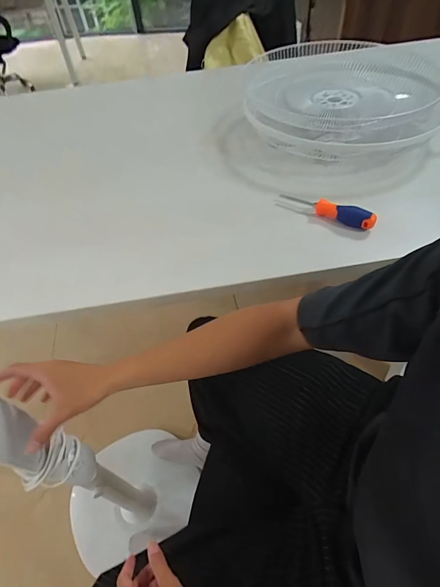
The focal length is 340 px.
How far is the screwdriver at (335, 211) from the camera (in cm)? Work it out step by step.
Opposite edges: (279, 195), (376, 223)
Actual size parallel to the image plane: about 18.2 cm
Size in pixels = sqrt((376 - 279)^2 + (223 - 195)^2) = 101 px
Distance from the camera = focal length * actual size / size in pixels = 340 * 18.2 / 101 = 61.3 cm
